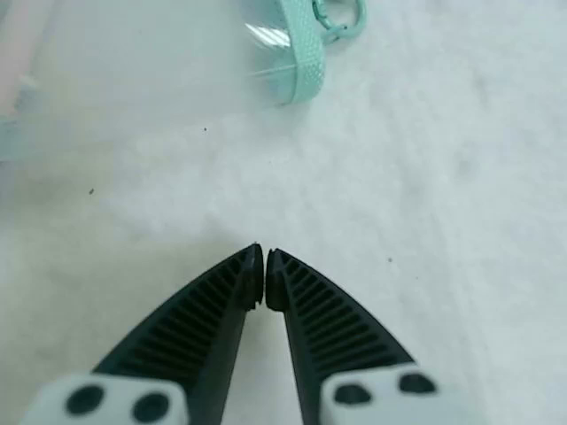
**the depth at pixel (559, 237), in meters? Just the number.**
0.178

**Is distance camera to pixel (518, 359) smaller than 0.3 m?**
yes

**depth of pixel (268, 343)
In meters, please. Just the number.**
0.162

**what depth is pixel (65, 99) at
In meters, please. Just the number.**
0.167

**Quick one: depth of pixel (241, 111), in meters? Just the number.**
0.169

**Camera distance of pixel (211, 43), in meters? Just the number.**
0.170

**need distance pixel (518, 359) to pixel (559, 237)
In meters, please. Just the number.**
0.056

**the depth at pixel (342, 189), in meters? Just the number.**
0.171

